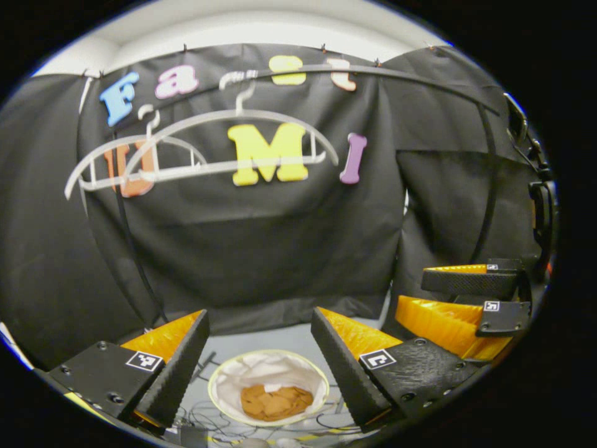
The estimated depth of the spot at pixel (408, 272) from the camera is 100.9 cm.
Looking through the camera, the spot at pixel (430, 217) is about 84.8 cm away.
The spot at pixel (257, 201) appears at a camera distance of 76.3 cm.
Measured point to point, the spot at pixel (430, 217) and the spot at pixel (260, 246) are 84.3 cm apart.
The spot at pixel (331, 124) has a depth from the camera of 76.1 cm.
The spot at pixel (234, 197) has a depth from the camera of 73.3 cm.
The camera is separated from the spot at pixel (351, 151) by 80.5 cm.
